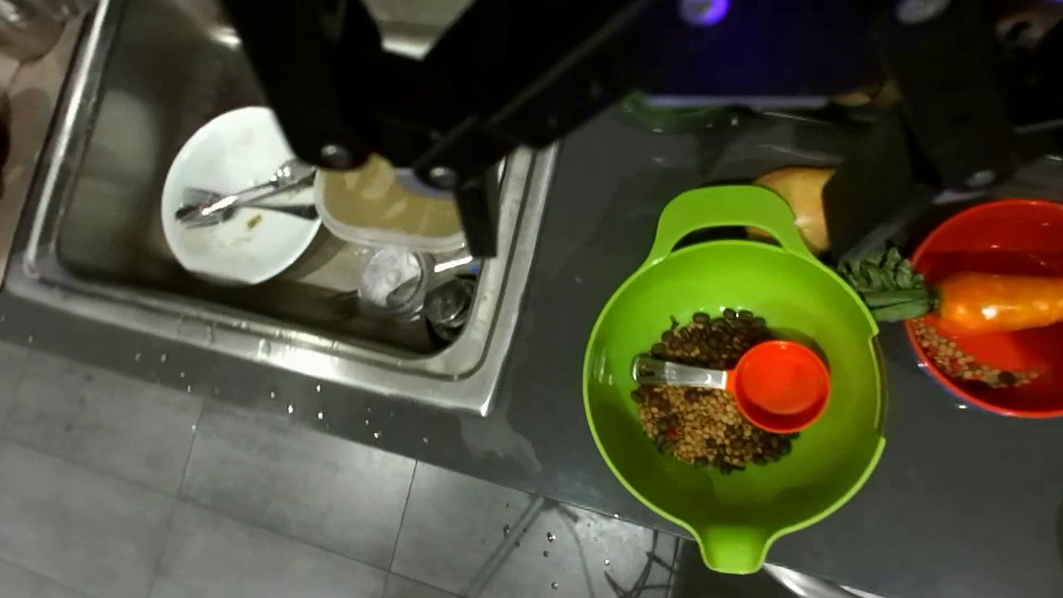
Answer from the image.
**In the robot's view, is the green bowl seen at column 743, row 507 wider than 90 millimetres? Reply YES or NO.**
YES.

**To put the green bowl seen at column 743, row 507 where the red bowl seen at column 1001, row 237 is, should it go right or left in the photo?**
Right.

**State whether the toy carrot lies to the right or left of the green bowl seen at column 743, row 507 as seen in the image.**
Right.

